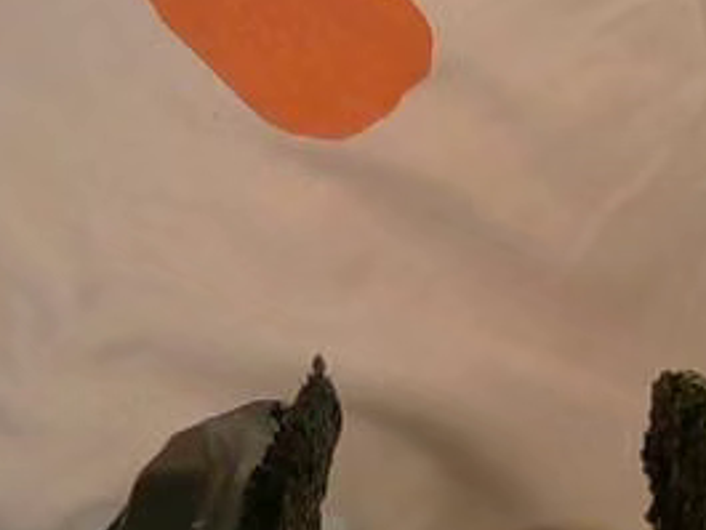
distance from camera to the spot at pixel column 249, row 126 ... 177 millimeters
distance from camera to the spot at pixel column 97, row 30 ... 175 millimeters
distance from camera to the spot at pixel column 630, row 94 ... 208 millimeters
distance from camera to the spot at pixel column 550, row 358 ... 202 millimeters
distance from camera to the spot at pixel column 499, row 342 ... 195 millimeters
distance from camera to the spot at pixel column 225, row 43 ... 179 millimeters
